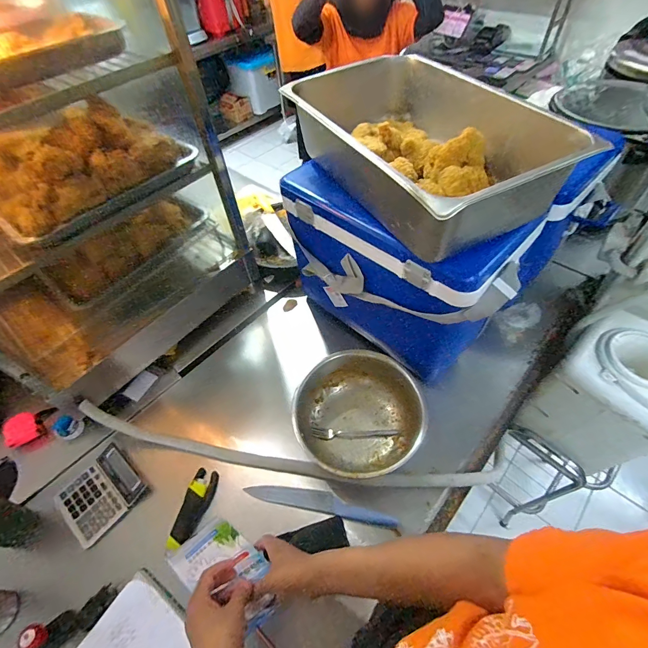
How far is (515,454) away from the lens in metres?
1.348

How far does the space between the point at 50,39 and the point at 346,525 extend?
1102 millimetres

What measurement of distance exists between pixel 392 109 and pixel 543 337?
680mm

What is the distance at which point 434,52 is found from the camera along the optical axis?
222.1 centimetres

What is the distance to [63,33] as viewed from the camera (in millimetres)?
691

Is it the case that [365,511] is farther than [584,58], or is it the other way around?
[584,58]

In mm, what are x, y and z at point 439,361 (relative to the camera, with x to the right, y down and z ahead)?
(287, 93, 870)

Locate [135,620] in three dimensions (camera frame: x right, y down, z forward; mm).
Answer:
(-318, 500, 592)

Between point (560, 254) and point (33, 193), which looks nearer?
point (33, 193)

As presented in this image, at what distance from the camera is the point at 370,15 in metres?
1.334

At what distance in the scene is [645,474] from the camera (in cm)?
143.4

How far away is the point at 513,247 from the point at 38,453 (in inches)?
43.19

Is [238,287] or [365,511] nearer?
[365,511]

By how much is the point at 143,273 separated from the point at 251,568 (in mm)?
699

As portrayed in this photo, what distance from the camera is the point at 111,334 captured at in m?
0.841

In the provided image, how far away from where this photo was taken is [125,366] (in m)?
0.857

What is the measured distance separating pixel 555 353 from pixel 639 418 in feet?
0.647

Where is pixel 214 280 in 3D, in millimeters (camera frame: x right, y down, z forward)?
(-306, -121, 985)

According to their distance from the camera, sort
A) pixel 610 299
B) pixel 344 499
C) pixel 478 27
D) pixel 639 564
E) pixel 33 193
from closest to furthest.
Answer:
pixel 639 564
pixel 33 193
pixel 344 499
pixel 610 299
pixel 478 27

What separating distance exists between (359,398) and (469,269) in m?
0.408

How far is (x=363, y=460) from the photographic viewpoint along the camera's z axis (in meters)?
0.755

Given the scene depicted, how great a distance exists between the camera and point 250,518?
0.704m

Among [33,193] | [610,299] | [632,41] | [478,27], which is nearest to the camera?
[33,193]
